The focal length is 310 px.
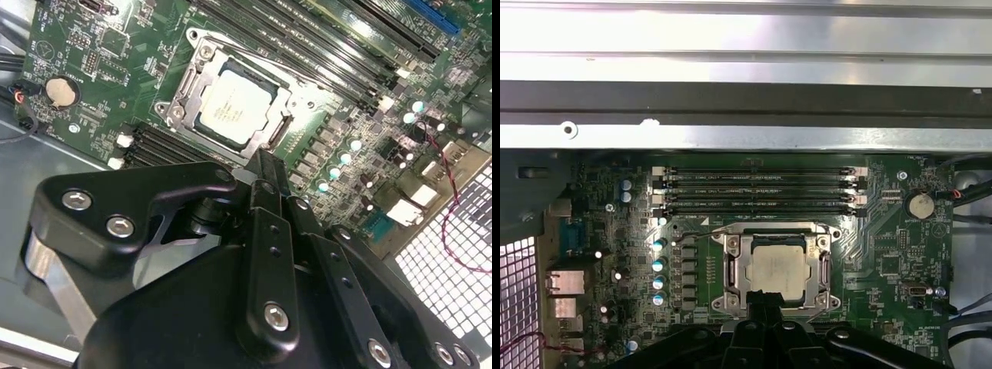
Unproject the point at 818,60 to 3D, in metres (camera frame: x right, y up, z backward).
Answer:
(0.063, 0.111, -0.261)

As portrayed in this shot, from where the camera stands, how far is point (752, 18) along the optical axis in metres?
0.26

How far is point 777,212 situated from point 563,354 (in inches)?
7.67

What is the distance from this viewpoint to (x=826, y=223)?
0.24 m

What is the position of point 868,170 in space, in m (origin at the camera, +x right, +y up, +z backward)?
(0.099, 0.015, -0.244)

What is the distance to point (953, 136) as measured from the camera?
0.09 metres

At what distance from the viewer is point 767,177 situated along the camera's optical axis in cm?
23.9

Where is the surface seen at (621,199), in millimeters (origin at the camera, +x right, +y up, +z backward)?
(-98, -9, -238)

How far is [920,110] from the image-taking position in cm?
8.9

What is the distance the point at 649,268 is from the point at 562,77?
17.7 centimetres

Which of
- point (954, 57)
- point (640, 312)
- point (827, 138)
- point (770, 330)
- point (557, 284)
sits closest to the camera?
point (827, 138)

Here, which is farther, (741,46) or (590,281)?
(741,46)

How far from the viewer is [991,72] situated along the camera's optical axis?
0.27 m

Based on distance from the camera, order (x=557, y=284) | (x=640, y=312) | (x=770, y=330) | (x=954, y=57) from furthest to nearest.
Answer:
1. (x=954, y=57)
2. (x=640, y=312)
3. (x=557, y=284)
4. (x=770, y=330)

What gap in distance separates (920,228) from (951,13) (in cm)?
19.0

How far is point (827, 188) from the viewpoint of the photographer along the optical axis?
9.46 inches

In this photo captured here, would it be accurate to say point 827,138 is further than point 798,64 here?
No

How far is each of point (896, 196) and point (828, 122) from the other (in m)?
0.19

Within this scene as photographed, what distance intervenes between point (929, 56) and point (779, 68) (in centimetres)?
13.3

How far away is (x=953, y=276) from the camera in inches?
10.45

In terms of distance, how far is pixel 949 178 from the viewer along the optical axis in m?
0.25

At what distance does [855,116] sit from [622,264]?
0.707ft

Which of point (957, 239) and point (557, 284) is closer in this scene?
point (557, 284)
